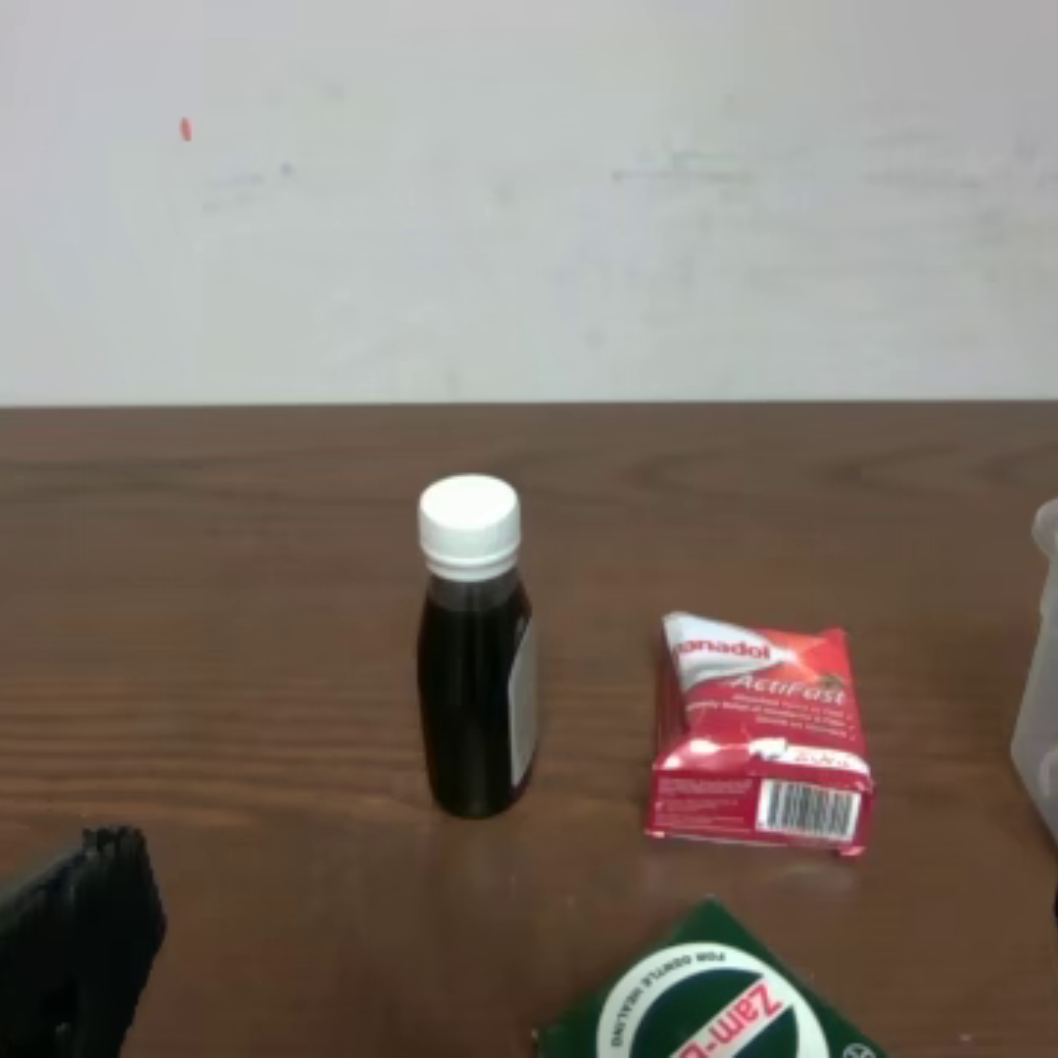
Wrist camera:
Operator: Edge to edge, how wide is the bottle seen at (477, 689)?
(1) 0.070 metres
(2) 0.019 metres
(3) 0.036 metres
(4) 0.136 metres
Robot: (3) 0.036 metres
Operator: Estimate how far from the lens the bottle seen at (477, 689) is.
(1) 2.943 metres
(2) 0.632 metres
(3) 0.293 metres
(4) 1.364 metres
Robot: (3) 0.293 metres
